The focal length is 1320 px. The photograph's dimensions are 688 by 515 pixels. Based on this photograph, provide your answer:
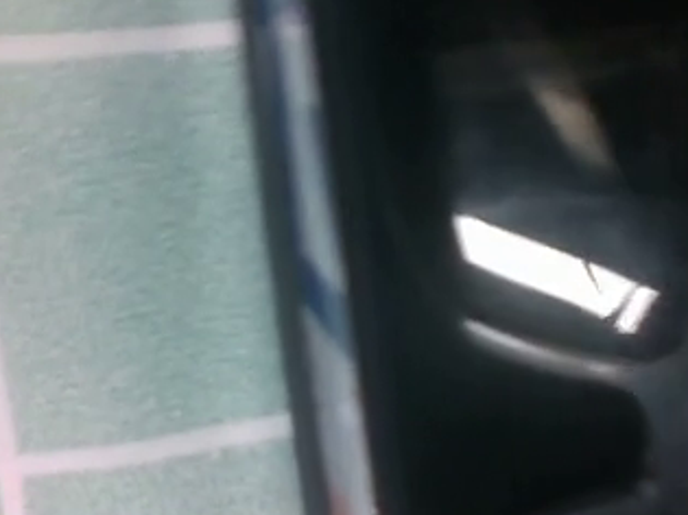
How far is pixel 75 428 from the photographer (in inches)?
6.55

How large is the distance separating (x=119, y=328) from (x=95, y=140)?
2.3 cm

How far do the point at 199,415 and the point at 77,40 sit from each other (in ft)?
0.16

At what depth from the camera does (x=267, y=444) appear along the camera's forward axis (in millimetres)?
171

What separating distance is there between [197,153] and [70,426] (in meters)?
0.04

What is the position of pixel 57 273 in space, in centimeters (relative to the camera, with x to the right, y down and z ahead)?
(-3.4, 0.2, 16.2)

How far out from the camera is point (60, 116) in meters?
0.16

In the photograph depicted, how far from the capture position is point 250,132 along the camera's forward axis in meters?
0.16

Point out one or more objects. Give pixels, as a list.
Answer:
- glasses (584, 177)

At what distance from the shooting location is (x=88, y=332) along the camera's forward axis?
164 mm

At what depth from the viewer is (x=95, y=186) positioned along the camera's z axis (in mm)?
161

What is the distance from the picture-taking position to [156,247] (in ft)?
0.54

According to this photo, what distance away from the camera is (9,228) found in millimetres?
160

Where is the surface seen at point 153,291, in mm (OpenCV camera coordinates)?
(-23, 4, 165)
